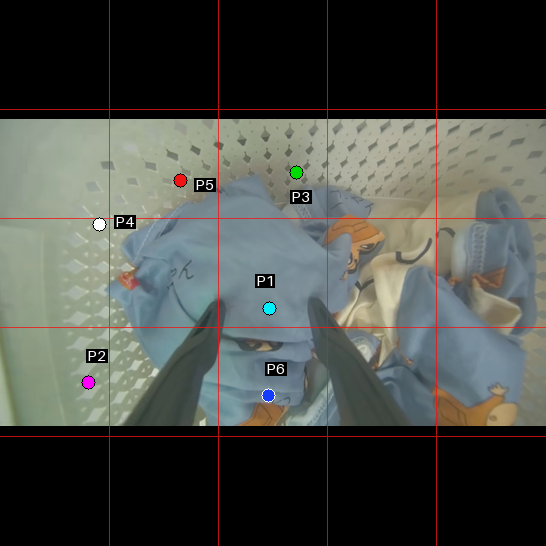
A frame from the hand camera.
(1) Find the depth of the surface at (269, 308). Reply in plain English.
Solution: The camera is separated from the surface at (269, 308) by 10.2 cm.
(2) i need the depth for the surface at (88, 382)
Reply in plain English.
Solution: The range from the camera to the surface at (88, 382) is 9.9 cm.
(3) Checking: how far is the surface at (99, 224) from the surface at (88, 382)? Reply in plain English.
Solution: In the real scene, the surface at (99, 224) and the surface at (88, 382) are separated by 8.0 cm, point to point.
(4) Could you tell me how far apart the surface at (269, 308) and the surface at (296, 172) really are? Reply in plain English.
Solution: The real-world distance between the surface at (269, 308) and the surface at (296, 172) is approximately 8.6 cm.
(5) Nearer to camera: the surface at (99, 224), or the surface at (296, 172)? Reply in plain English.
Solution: From the camera's viewpoint, the closer of the surface at (99, 224) and the surface at (296, 172) is the surface at (99, 224).
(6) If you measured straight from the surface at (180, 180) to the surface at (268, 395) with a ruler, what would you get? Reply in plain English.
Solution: From the surface at (180, 180) to the surface at (268, 395) it is 13.4 cm.
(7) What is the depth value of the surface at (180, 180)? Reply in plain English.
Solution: The z-distance from the camera to the surface at (180, 180) is 11.8 cm.
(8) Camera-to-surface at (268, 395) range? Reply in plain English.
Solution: From where the picture was taken, the surface at (268, 395) is about 12.1 cm away.
